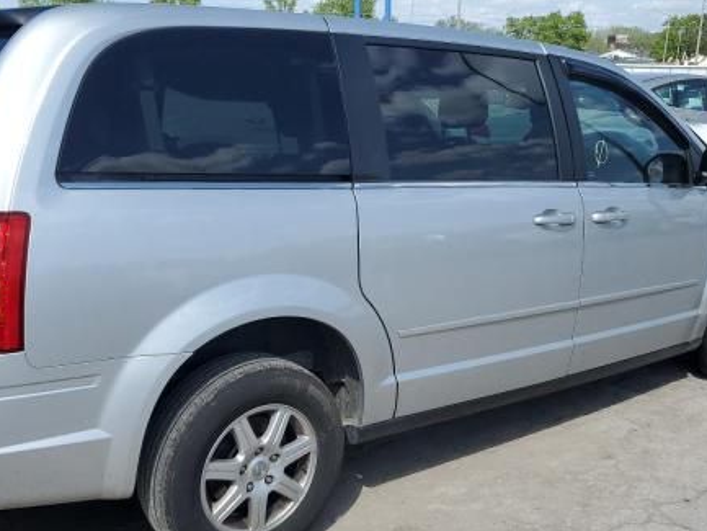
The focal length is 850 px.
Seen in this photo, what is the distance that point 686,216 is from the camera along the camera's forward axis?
4452 mm

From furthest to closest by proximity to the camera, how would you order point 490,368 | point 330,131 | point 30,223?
1. point 490,368
2. point 330,131
3. point 30,223

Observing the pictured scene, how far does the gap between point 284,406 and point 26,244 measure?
3.46 ft

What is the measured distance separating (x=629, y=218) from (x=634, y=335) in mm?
638

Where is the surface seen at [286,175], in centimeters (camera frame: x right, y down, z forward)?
(-23, -31, 296)

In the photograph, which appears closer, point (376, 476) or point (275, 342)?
point (275, 342)

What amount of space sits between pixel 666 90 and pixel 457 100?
976 cm

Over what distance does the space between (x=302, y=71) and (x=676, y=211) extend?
2.27 metres

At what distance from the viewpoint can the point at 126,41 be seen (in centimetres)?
267

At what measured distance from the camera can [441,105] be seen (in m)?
3.50

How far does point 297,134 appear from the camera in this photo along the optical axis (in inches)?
119

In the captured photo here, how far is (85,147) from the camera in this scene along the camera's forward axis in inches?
99.9

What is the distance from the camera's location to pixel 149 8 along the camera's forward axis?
110 inches

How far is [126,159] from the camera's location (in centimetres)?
262

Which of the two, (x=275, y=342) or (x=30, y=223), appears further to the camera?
(x=275, y=342)

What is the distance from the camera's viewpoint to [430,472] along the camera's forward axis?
3.86m

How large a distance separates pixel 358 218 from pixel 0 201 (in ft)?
4.05

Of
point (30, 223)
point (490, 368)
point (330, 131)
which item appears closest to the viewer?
point (30, 223)

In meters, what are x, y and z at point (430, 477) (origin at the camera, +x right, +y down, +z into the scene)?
(0.34, 0.95, 3.81)

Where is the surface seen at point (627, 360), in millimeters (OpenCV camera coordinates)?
(1411, 489, 4431)

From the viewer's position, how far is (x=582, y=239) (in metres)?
3.88

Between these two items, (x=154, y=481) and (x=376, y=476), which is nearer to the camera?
(x=154, y=481)

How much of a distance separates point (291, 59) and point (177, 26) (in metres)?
0.44
